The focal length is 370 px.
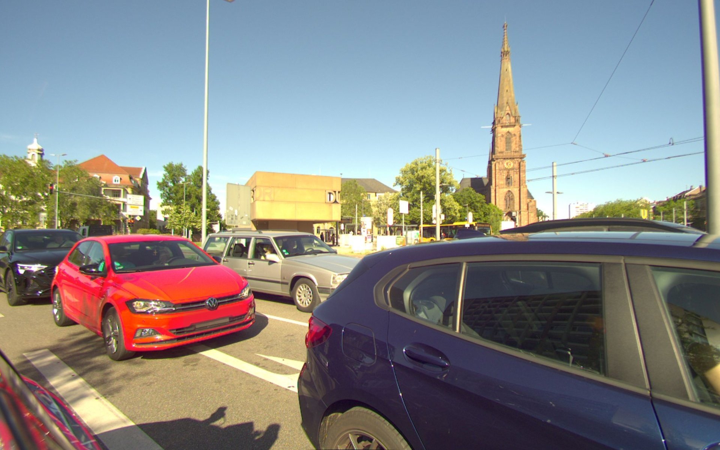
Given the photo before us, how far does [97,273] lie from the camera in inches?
186

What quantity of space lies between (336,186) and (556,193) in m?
21.1

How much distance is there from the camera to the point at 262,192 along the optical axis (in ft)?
124

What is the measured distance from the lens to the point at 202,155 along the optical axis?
16.2 metres

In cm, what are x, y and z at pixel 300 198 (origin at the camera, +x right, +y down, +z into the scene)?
(-565, -257, 3917)

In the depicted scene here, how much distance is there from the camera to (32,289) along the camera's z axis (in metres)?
7.57

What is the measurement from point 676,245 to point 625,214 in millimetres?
3304

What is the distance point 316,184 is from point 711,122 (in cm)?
3498

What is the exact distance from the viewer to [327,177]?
1593 inches

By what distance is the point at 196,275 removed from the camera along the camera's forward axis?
4.85 m

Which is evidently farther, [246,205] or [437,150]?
[437,150]

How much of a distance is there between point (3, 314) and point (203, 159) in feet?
33.1

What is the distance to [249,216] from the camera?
15341 millimetres

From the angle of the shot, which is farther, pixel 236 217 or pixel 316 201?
pixel 316 201

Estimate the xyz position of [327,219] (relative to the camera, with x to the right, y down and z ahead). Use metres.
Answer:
(-2.84, -0.44, 40.24)

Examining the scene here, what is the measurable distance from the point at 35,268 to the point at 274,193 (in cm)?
3077

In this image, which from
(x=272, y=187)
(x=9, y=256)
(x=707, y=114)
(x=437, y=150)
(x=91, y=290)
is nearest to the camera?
(x=91, y=290)

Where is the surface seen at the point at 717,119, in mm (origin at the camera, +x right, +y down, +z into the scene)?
(6278, -1749, 6472)

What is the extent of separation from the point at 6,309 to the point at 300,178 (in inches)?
1275

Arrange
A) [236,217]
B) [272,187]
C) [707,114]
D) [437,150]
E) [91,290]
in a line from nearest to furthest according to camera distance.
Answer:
1. [91,290]
2. [707,114]
3. [236,217]
4. [437,150]
5. [272,187]

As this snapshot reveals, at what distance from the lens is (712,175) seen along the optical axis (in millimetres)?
6600

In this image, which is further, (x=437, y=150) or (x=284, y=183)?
(x=284, y=183)

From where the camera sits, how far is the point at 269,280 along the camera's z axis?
23.8 feet
